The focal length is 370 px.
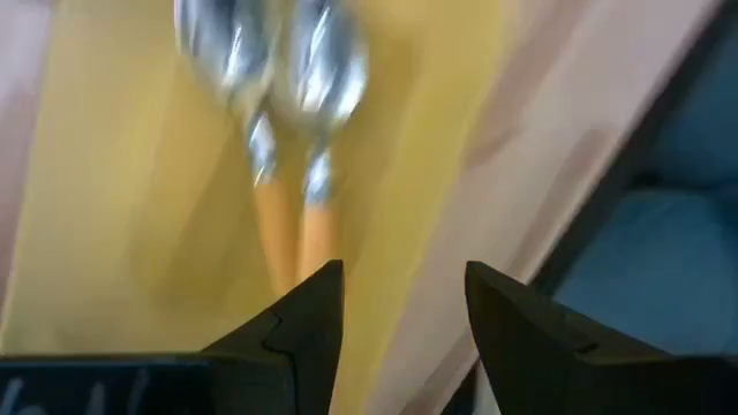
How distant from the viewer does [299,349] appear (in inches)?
2.39

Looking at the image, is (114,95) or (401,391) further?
(401,391)

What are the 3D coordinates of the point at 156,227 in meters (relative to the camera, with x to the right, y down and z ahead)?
(-0.106, 0.008, 0.183)

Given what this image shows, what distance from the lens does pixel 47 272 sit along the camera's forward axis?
0.179m

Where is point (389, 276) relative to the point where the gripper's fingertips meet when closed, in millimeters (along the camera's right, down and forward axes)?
(-1, 18, 101)

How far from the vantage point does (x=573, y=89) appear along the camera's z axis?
0.665 feet

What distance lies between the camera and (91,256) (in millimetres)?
181

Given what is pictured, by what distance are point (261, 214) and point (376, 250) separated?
2.55 inches

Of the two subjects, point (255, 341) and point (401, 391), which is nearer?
point (255, 341)

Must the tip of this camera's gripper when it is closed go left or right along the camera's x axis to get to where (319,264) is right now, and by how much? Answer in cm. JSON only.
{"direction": "left", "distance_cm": 3.5}

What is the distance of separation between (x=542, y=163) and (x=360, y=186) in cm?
10.5

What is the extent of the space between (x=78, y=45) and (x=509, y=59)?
0.657ft

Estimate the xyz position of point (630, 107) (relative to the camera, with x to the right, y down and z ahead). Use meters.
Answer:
(0.147, -0.059, 0.211)

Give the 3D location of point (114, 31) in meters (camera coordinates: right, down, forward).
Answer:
(-0.111, -0.078, 0.160)

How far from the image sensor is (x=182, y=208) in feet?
0.599

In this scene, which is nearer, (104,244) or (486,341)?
(486,341)

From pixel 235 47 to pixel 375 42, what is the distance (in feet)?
0.211

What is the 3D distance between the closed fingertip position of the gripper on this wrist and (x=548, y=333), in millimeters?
49

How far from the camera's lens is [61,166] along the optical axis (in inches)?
6.65

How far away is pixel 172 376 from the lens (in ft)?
0.114

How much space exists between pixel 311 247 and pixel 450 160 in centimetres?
8.6

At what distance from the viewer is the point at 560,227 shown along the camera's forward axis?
8.77 inches

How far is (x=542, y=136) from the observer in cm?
20.6

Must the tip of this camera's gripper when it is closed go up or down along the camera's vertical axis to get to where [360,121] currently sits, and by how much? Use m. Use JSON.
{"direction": "up", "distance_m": 0.064}

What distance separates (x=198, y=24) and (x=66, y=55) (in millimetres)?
60

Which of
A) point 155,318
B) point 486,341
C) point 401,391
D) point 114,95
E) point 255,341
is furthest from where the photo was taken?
point 401,391

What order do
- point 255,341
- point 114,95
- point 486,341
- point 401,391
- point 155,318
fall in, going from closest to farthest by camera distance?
point 255,341 < point 486,341 < point 114,95 < point 155,318 < point 401,391
